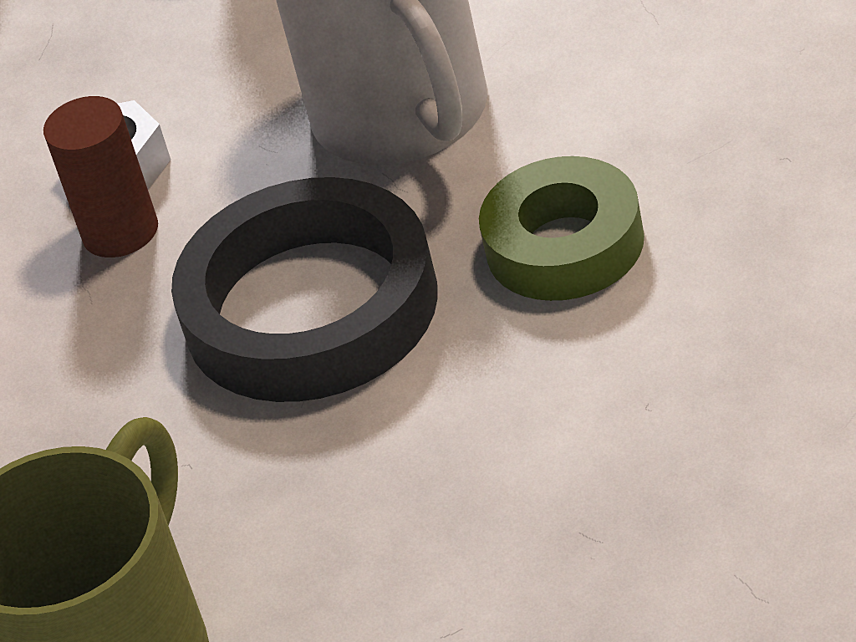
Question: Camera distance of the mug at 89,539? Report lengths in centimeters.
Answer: 103.6cm

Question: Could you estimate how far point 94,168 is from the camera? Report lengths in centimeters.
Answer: 115.5cm

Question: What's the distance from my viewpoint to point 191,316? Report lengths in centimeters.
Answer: 111.8cm

